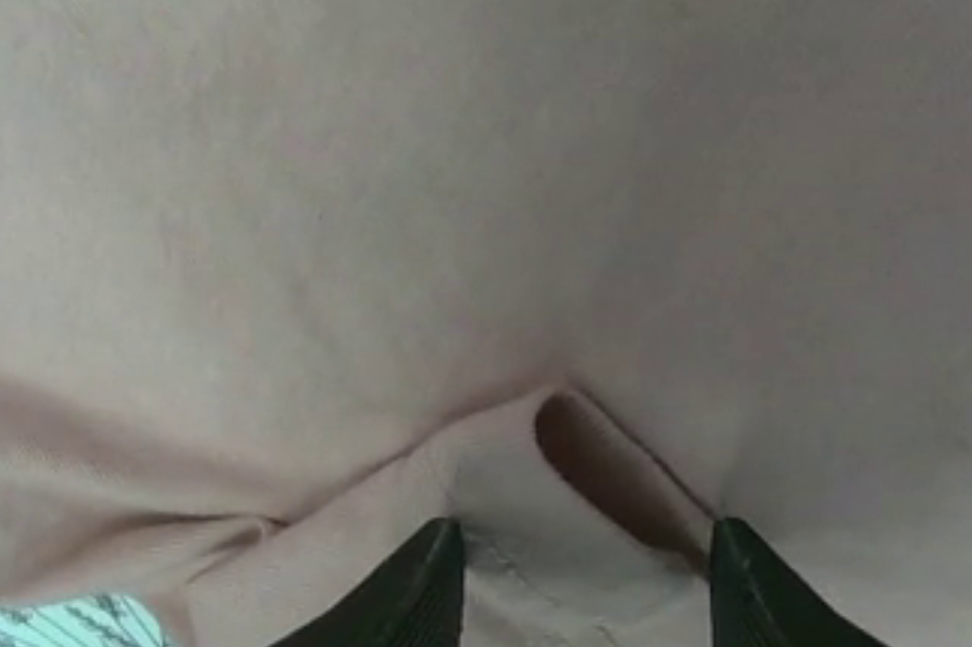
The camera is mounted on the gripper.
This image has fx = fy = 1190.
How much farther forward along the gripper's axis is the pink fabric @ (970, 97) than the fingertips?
6 mm.

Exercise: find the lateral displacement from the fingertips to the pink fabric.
Right: 35 mm.

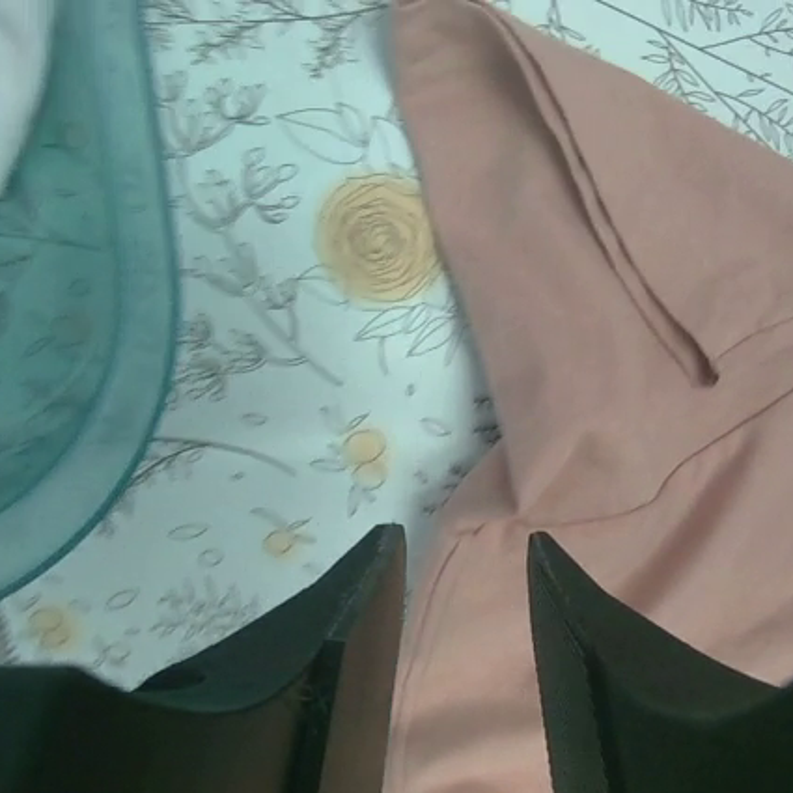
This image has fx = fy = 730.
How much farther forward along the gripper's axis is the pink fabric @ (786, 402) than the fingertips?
100 mm.

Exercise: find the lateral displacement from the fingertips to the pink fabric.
Right: 115 mm.

